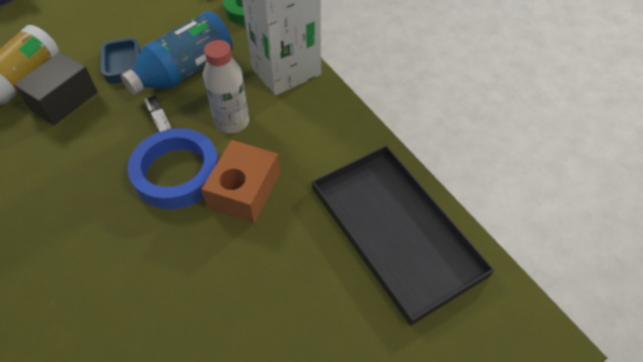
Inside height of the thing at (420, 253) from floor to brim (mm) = 15
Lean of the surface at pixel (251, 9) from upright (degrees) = 0
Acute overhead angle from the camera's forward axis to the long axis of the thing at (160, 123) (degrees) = 28
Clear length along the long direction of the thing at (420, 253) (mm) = 196
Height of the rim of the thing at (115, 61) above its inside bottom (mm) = 11
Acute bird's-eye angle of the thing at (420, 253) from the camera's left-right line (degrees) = 59
